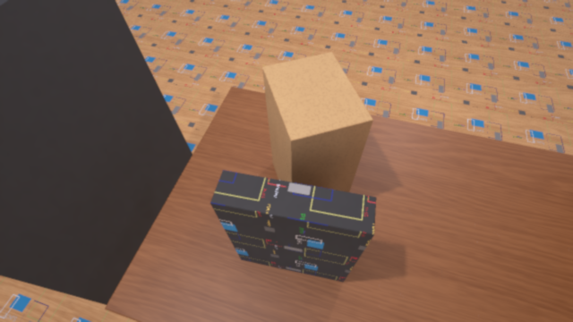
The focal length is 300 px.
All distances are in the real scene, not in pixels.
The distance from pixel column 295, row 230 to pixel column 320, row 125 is 12.9 cm.
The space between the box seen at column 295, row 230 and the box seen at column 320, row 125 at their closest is 4.4 cm.
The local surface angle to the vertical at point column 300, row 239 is 0°.
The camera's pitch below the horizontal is 57°.
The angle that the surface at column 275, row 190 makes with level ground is 0°.
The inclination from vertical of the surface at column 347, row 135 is 0°.
